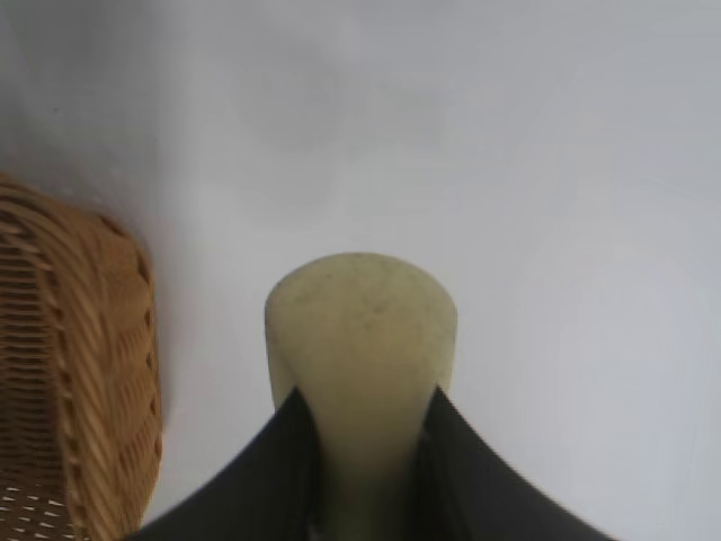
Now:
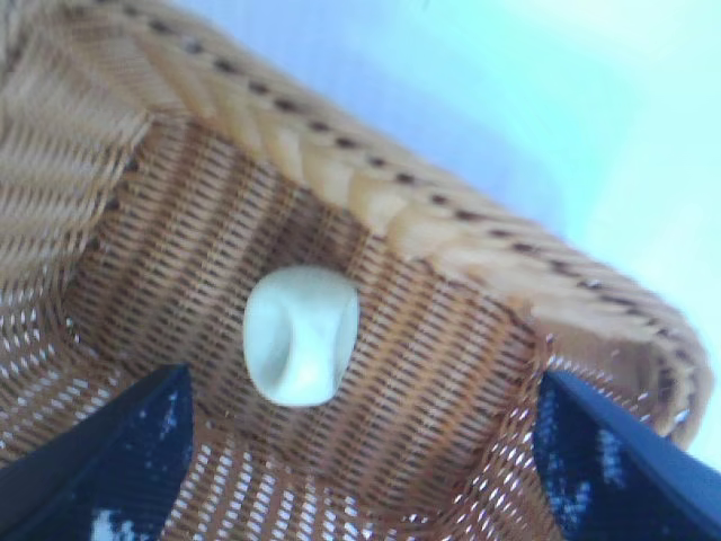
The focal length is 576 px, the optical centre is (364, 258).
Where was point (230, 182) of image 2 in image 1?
out of view
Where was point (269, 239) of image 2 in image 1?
out of view
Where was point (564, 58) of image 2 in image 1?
out of view
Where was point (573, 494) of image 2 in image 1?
on the gripper
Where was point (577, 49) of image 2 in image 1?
out of view
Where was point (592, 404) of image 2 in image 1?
on the gripper
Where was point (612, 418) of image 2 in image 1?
on the gripper
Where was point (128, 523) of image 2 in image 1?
on the gripper
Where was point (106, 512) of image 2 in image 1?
on the gripper
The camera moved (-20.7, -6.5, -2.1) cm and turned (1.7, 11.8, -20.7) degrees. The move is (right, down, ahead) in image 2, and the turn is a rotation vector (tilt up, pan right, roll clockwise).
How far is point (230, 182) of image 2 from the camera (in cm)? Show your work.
Match in image 1: out of view, so can't triangulate
Estimated depth ≈ 27.9 cm
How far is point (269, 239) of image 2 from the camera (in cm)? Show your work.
Match in image 1: out of view, so can't triangulate
Estimated depth ≈ 28.1 cm
